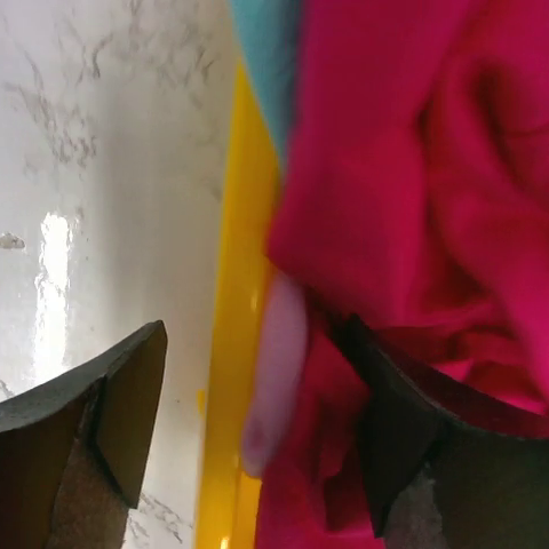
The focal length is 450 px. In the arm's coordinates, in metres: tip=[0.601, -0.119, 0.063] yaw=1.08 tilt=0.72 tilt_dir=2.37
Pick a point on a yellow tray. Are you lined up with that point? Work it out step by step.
Yellow tray: at (229, 494)
Going straight down, the gripper lands at: (251, 332)
Gap right in the image ≈ -0.014 m
Gap up in the image ≈ -0.036 m
Image right, in the arm's axes = (cos(yaw), sin(yaw)) = (cos(1.08), sin(1.08)) = (0.471, 0.882)
Image up, in the arm's axes = (-sin(yaw), cos(yaw)) = (-0.882, 0.471)
Move = gap right * image right + gap up * image up = -0.014 * (0.471, 0.882) + (-0.036) * (-0.882, 0.471) = (0.025, -0.029) m
Goal = tip + move = (0.601, -0.119) + (0.025, -0.029) = (0.626, -0.148) m
Distance to move = sqrt(0.025^2 + (-0.029)^2) = 0.038 m
Lined up (within 0.02 m)? 0.038 >= 0.02, so no
